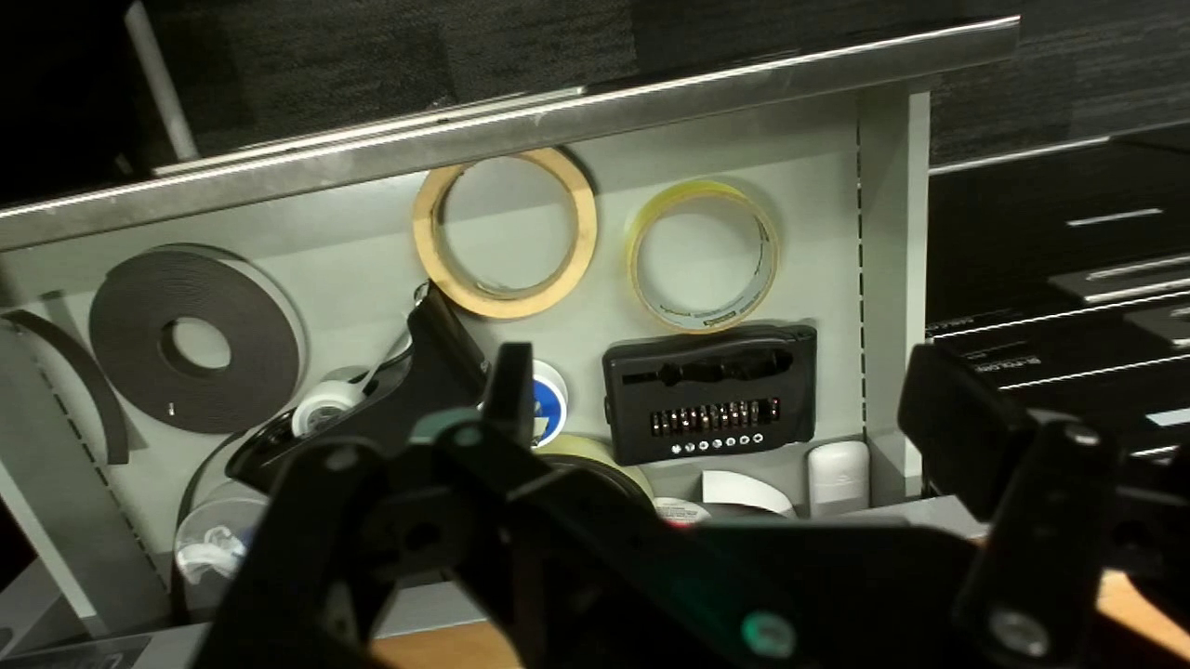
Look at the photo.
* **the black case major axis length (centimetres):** 13.4
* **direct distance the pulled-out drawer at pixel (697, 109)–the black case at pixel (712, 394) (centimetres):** 18.3
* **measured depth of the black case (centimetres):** 42.5
